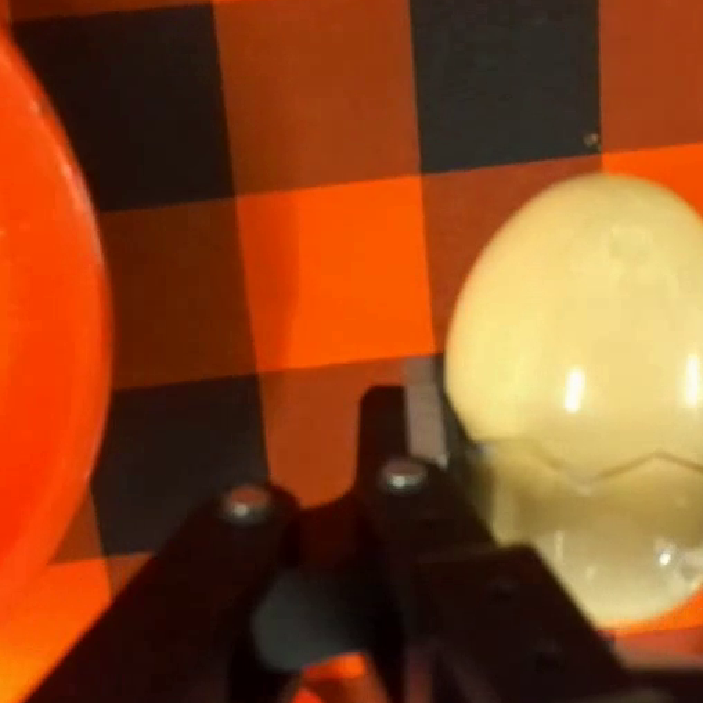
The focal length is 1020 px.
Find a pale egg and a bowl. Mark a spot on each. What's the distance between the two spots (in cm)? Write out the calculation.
Pale egg: pixel (605, 323), depth ≈ 14.5 cm
Bowl: pixel (56, 269), depth ≈ 17.1 cm
Offset in the image plane ≈ 8.7 cm
Depth offset = 17.1 - 14.5 = 2.6 cm
Distance = √(offset in the image plane² + depth offset²) = √(8.7² + 2.6²) = 9.1 cm
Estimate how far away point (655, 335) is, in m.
0.144
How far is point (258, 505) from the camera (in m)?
0.117
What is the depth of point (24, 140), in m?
0.162
